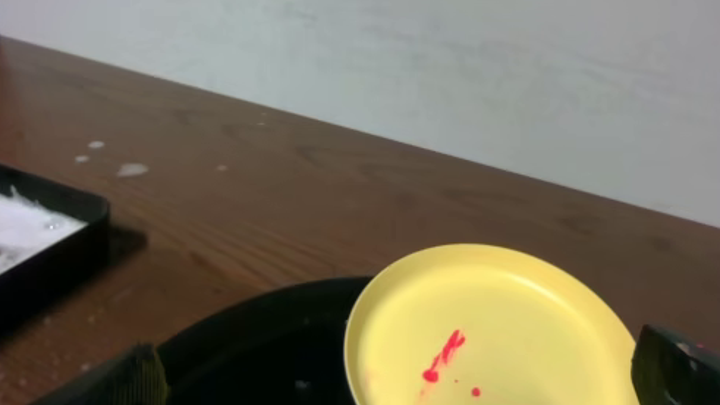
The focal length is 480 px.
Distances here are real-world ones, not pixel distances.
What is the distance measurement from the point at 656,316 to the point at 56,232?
19.27 inches

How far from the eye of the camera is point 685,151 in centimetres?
50.8

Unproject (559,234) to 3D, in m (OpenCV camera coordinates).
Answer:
(0.206, 0.032, 0.480)

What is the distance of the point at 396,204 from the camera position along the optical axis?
1.631 feet

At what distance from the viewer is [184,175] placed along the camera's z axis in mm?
506

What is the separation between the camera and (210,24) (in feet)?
2.240

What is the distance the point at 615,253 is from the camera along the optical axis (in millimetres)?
461

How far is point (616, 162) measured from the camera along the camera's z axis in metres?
0.539

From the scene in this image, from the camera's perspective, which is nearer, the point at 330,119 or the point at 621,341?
the point at 621,341

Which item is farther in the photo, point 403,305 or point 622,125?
point 622,125

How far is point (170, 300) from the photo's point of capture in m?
0.352

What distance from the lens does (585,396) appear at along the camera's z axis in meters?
0.283

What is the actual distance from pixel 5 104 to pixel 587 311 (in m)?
0.701

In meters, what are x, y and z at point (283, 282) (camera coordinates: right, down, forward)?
(-0.059, 0.063, 0.379)

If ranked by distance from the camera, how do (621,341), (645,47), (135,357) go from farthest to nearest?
1. (645,47)
2. (621,341)
3. (135,357)

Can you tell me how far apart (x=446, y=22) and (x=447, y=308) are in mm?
360

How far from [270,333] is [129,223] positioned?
7.40 inches
